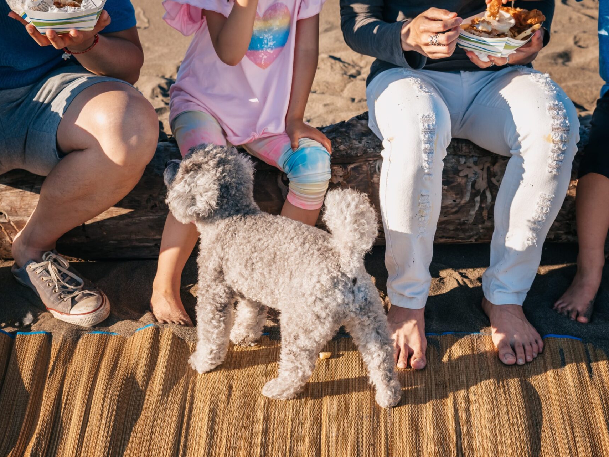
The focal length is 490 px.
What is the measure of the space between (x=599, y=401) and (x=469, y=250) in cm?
124

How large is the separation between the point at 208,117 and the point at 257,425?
1.63 meters

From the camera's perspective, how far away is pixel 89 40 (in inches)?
102

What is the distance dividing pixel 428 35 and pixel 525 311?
1612 millimetres

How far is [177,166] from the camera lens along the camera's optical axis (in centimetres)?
227

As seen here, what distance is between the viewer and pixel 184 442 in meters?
2.22

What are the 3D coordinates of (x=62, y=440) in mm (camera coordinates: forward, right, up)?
(2248, -1091, -955)

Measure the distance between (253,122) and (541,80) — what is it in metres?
1.58

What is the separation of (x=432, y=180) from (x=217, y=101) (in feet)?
4.25

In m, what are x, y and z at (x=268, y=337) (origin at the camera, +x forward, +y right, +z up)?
(2.69, -0.20, -0.59)

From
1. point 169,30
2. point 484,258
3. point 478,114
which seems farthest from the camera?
point 169,30

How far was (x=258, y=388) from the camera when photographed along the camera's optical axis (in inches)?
94.7

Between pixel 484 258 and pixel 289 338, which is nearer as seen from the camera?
pixel 289 338

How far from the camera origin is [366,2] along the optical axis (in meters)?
2.86

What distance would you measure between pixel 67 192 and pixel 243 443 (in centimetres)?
156

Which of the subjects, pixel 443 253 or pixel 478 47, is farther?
pixel 443 253

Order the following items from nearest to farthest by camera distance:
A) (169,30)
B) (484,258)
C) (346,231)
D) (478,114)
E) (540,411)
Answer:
(346,231) → (540,411) → (478,114) → (484,258) → (169,30)

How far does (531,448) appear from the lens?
215 centimetres

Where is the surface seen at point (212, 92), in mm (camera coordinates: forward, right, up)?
(2848, -526, 785)

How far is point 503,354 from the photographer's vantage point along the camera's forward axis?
2.48 meters

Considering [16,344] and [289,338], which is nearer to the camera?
[289,338]

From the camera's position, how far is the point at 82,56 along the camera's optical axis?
268 cm

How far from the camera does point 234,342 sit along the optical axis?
2.63m
